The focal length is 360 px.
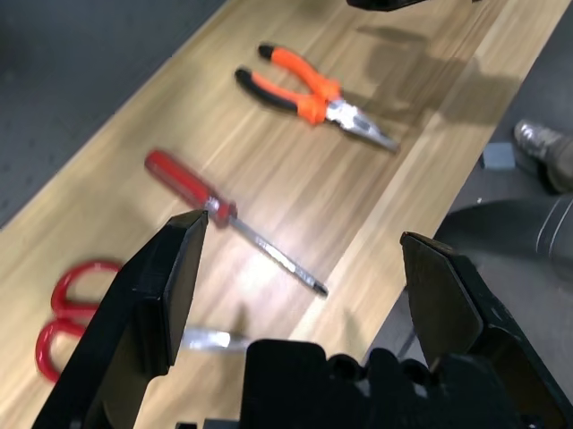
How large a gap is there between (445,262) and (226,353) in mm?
208

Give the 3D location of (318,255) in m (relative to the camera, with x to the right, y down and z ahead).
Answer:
(0.026, 0.031, 0.280)

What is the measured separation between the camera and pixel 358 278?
27.1cm

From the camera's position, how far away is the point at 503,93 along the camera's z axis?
30.8cm

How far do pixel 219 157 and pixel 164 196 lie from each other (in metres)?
0.059

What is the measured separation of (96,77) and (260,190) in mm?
155

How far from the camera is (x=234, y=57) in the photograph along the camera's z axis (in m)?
0.344

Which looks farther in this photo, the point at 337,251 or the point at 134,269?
the point at 337,251

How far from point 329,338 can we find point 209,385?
3.73 inches

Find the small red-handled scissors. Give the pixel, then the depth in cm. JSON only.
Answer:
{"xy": [67, 303], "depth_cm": 27.6}

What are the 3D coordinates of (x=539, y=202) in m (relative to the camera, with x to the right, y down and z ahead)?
(0.273, -0.015, 0.376)

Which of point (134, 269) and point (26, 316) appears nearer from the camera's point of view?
point (134, 269)

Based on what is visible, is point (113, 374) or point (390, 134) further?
point (390, 134)

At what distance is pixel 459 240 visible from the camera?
524mm

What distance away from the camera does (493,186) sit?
0.872 metres

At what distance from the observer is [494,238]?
439mm

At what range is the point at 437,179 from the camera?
29.0 centimetres

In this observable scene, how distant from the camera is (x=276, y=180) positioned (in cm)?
30.2
